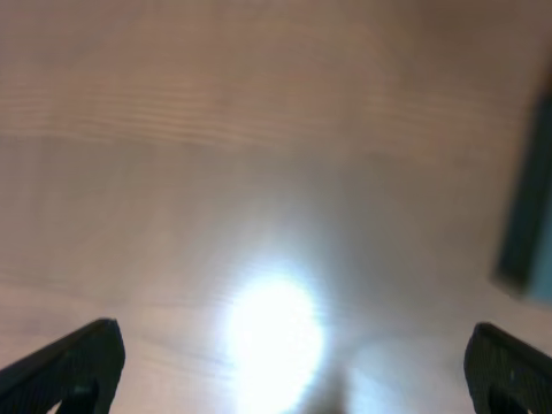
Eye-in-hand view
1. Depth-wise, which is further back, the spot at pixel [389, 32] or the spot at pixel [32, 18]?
the spot at pixel [32, 18]
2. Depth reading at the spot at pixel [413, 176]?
392 mm
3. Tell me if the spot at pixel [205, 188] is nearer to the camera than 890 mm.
yes
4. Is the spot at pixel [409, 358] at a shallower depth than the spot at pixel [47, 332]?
yes
